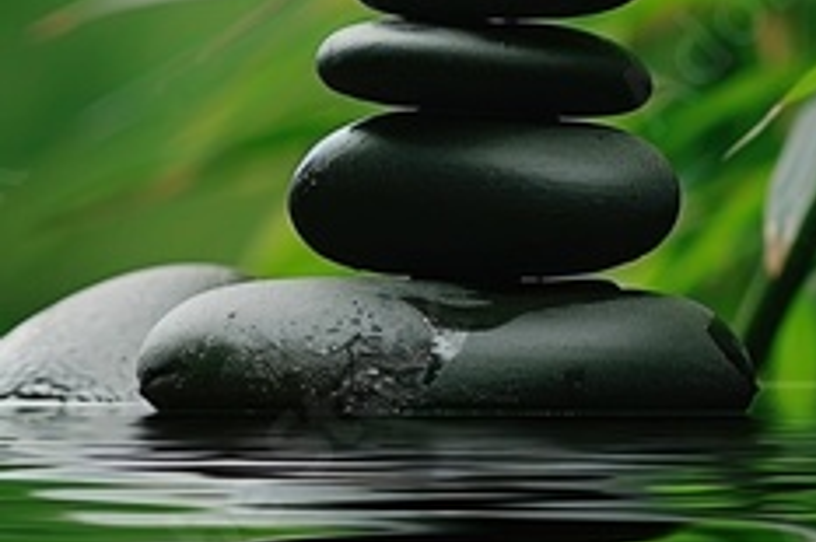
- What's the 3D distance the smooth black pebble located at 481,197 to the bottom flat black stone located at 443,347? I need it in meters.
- 0.042m
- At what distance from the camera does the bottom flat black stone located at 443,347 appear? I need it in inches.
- 43.3in
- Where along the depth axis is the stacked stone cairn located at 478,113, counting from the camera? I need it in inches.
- 44.9in
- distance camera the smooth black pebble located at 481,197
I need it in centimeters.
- 111.3cm
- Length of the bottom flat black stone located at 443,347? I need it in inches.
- 6.0in
